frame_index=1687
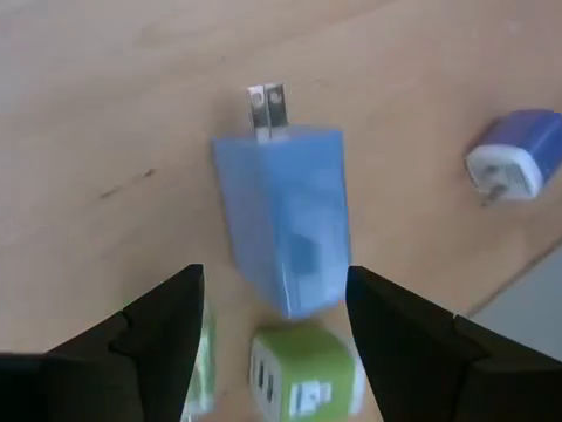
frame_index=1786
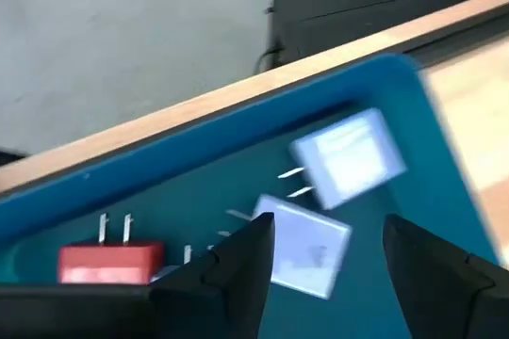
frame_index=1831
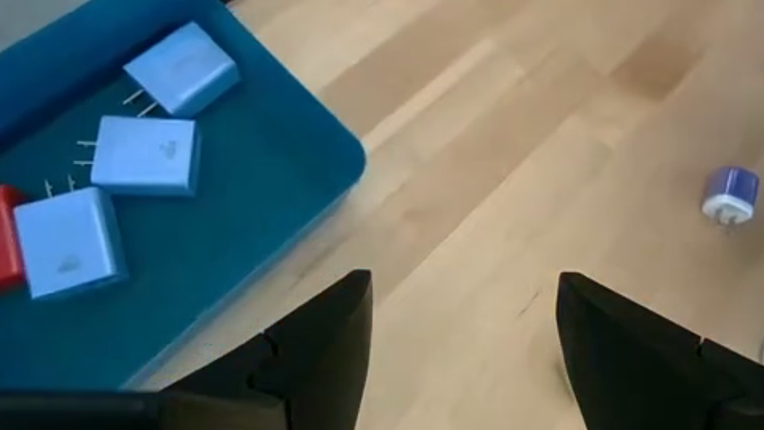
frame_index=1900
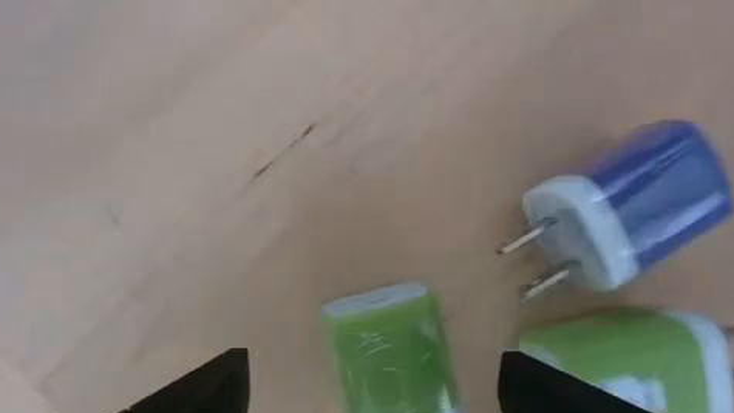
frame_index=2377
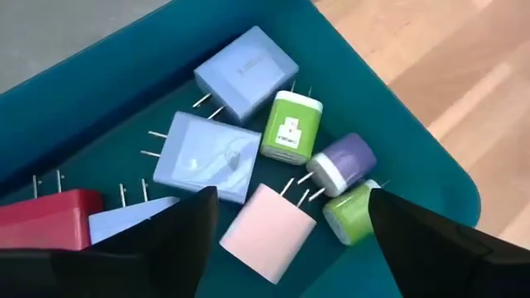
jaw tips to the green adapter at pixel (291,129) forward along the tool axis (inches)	3
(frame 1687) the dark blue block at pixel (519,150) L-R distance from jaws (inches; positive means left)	-5
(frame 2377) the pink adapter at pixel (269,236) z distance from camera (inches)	6
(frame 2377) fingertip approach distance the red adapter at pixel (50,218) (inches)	1
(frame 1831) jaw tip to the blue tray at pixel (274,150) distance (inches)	11
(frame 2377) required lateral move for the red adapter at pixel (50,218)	left
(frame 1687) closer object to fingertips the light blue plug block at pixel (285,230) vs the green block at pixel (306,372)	light blue plug block
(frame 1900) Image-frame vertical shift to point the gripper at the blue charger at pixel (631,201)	up
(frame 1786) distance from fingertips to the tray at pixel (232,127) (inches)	3
